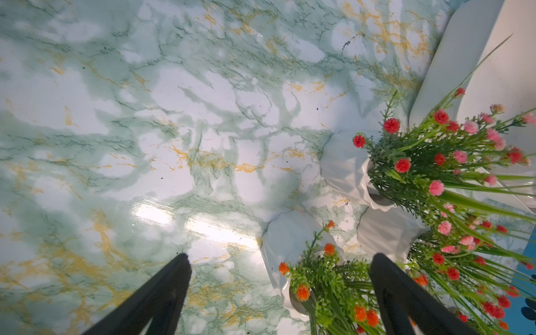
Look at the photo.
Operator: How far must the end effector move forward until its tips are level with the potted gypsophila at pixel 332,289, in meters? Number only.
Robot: 0.02
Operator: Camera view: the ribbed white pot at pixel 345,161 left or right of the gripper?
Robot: right
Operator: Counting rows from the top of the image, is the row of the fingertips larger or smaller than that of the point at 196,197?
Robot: Larger.
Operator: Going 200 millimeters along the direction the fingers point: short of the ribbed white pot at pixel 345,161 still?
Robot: No.
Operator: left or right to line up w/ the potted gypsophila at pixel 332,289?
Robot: right
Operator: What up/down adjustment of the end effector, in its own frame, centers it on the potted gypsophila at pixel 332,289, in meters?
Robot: down: 0.05
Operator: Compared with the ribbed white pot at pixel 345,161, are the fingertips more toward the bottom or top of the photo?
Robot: Bottom.
